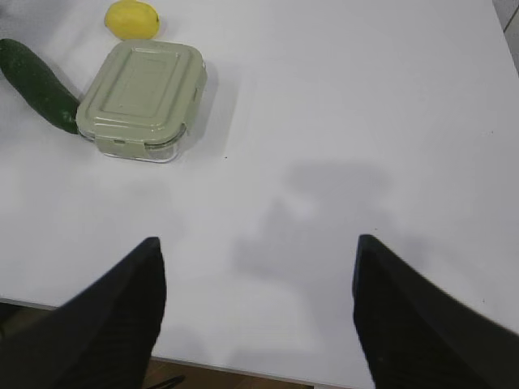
What's the straight-line gap from fingertip to the lunch box at 145,97, in centimeters? Answer: Approximately 29.9 centimetres.
How big is the sideways gap from the hand to the dark green cucumber at 36,86, and which way, in centimeters? Answer: Roughly 21.9 centimetres left for the dark green cucumber at 36,86.
what's the forward distance to the dark green cucumber at 36,86 from the fingertips along the gripper's axis
(in centimeters) Answer: The dark green cucumber at 36,86 is 31.9 centimetres ahead.
